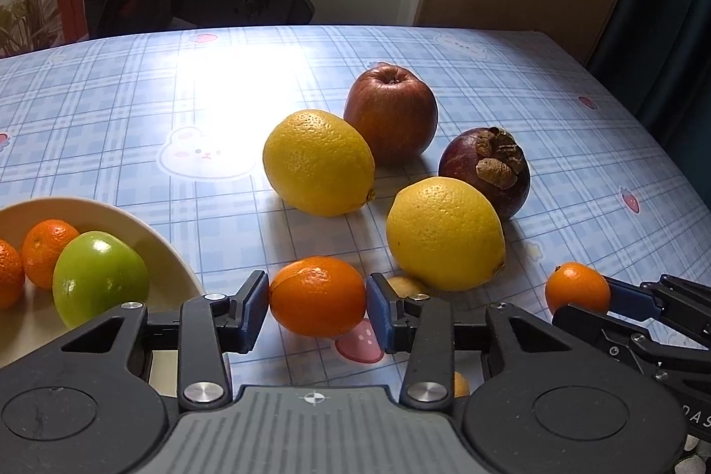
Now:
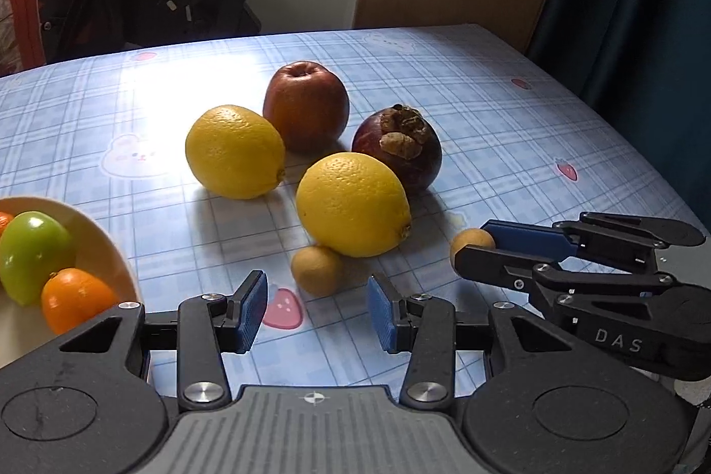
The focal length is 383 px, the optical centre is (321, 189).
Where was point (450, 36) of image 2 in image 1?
[519, 44]
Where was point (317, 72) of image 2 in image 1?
[408, 81]
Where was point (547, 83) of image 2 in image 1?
[610, 103]
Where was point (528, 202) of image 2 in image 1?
[597, 235]
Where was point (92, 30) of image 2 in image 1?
[138, 2]
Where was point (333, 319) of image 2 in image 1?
hidden
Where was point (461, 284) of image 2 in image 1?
hidden
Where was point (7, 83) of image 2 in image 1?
[50, 57]
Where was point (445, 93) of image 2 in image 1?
[519, 107]
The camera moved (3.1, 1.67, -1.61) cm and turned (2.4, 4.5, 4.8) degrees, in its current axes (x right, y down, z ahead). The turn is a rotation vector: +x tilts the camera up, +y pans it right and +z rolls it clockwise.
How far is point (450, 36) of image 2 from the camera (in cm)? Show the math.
In image 1: (519, 44)
Lens distortion: too large to triangulate
Depth by eye ≈ 45.4 cm
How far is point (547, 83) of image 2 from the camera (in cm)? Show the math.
In image 1: (610, 103)
Lens distortion: too large to triangulate
Depth by eye ≈ 41.2 cm
